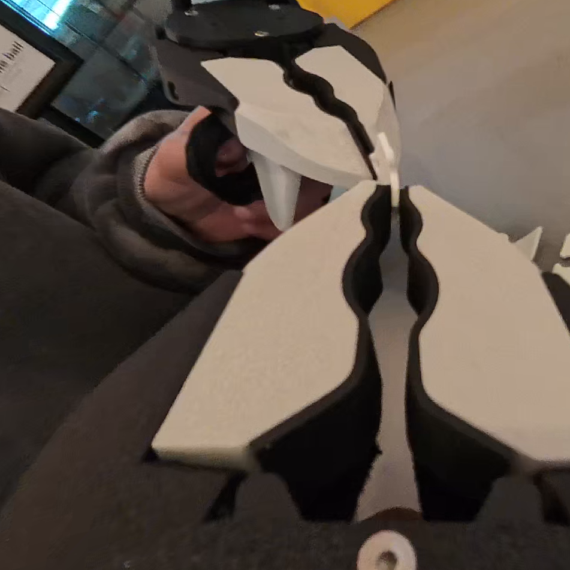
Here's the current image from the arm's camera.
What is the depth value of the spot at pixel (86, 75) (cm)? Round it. 422
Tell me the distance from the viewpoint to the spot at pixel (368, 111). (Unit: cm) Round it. 16
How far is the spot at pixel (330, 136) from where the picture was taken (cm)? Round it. 16
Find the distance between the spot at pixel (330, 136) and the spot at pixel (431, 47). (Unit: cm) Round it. 24
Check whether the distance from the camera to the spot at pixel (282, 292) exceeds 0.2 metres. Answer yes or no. no
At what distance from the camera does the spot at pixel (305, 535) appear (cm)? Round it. 6
